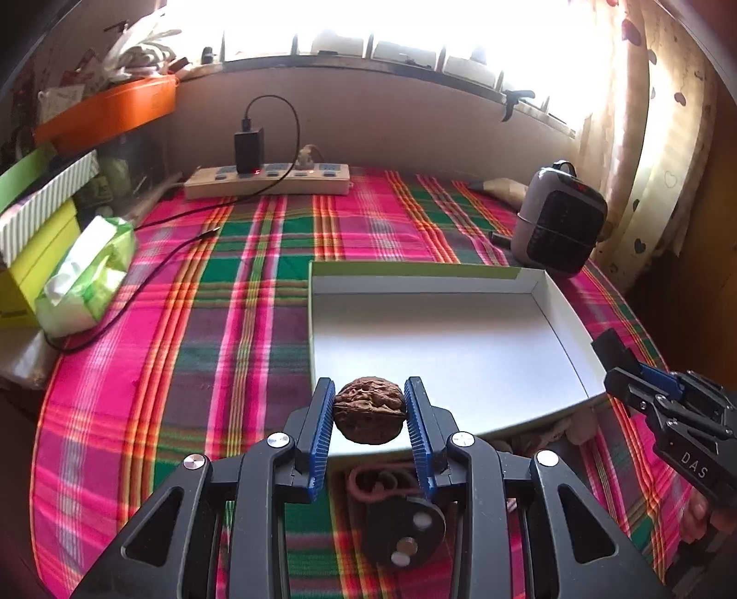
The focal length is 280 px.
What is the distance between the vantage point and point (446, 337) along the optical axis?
22.4 centimetres

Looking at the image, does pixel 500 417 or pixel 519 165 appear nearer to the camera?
pixel 500 417

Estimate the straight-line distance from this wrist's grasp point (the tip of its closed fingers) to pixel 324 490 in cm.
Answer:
7.0

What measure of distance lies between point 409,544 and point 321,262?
19.5 centimetres

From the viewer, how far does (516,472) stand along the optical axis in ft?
0.210

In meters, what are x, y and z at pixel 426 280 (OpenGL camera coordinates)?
(0.051, 0.029, -0.244)

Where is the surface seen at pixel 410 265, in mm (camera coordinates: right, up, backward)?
(35, 40, -231)

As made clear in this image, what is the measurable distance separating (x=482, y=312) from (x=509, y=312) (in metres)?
0.034

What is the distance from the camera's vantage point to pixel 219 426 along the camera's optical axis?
0.495 feet

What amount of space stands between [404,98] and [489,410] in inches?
20.81

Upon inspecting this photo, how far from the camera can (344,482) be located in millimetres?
142

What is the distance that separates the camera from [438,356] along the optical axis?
0.210 meters

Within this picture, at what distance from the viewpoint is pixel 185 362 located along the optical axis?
17.6cm

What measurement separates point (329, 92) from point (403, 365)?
1.598ft

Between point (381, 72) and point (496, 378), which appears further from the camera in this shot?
point (381, 72)

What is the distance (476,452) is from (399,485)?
0.269 feet

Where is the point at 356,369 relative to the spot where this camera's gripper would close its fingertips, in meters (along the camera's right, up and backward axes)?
(-0.008, -0.004, -0.062)

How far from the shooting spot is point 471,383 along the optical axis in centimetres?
19.7

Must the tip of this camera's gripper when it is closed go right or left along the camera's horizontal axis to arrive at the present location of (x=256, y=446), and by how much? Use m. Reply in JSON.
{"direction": "left", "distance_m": 0.033}

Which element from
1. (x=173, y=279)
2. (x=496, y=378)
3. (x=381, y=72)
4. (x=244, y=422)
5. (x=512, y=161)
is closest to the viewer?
(x=244, y=422)

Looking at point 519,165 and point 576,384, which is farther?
point 519,165

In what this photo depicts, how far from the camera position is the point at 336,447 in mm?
153

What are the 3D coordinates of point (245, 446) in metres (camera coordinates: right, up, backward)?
(-0.073, -0.080, -0.146)

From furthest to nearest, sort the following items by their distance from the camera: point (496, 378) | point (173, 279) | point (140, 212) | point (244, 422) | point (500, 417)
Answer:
point (140, 212) → point (173, 279) → point (496, 378) → point (500, 417) → point (244, 422)

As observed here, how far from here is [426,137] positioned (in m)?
0.474

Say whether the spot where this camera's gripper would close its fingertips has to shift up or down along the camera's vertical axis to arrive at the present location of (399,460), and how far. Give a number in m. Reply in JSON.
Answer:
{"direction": "down", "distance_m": 0.043}

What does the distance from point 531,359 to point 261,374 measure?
0.721ft
